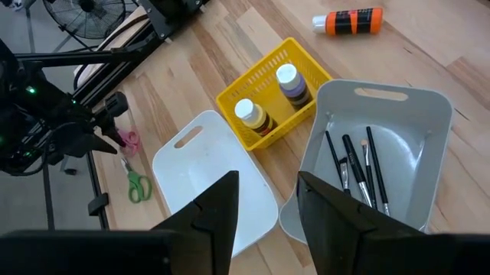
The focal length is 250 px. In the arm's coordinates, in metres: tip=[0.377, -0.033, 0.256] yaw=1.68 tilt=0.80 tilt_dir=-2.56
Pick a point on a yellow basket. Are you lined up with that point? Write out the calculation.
Yellow basket: pixel (256, 86)
Going straight down, the gripper lands at: (336, 211)
Offset right in the picture ≈ -0.104 m
Offset up in the picture ≈ 0.201 m
Picture right, in the arm's axes = (cos(yaw), sin(yaw)) = (cos(1.68), sin(1.68)) = (-0.109, 0.994)
Picture up, in the arm's axes = (-sin(yaw), cos(yaw)) = (-0.994, -0.109)
Move = offset right × picture right + offset up × picture up = -0.104 × (-0.109, 0.994) + 0.201 × (-0.994, -0.109) = (-0.188, -0.125) m
New position = tip + move = (0.377, -0.033) + (-0.188, -0.125) = (0.189, -0.158) m
Length of the move = √((-0.188)² + (-0.125)²) = 0.226 m
Lined up (within 0.02 m)? 0.226 ≥ 0.02, so no
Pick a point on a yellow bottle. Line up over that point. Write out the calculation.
Yellow bottle: pixel (250, 113)
Going straight down, the gripper lands at: (336, 211)
Offset right in the picture ≈ -0.082 m
Offset up in the picture ≈ 0.118 m
Picture right, in the arm's axes = (cos(yaw), sin(yaw)) = (cos(1.68), sin(1.68)) = (-0.109, 0.994)
Picture up, in the arm's axes = (-sin(yaw), cos(yaw)) = (-0.994, -0.109)
Move = offset right × picture right + offset up × picture up = -0.082 × (-0.109, 0.994) + 0.118 × (-0.994, -0.109) = (-0.108, -0.094) m
New position = tip + move = (0.377, -0.033) + (-0.108, -0.094) = (0.269, -0.127) m
Length of the move = √((-0.108)² + (-0.094)²) = 0.143 m
Lined up before moving (within 0.02 m)? 0.143 ≥ 0.02, so no
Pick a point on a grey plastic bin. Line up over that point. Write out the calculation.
Grey plastic bin: pixel (407, 115)
Going straight down, the gripper lands at: (336, 211)
Offset right in the picture ≈ 0.100 m
Offset up in the picture ≈ 0.111 m
Picture right, in the arm's axes = (cos(yaw), sin(yaw)) = (cos(1.68), sin(1.68)) = (-0.109, 0.994)
Picture up, in the arm's axes = (-sin(yaw), cos(yaw)) = (-0.994, -0.109)
Move = offset right × picture right + offset up × picture up = 0.100 × (-0.109, 0.994) + 0.111 × (-0.994, -0.109) = (-0.121, 0.087) m
New position = tip + move = (0.377, -0.033) + (-0.121, 0.087) = (0.256, 0.054) m
Length of the move = √((-0.121)² + 0.087²) = 0.149 m
Lined up before moving (within 0.02 m)? 0.149 ≥ 0.02, so no
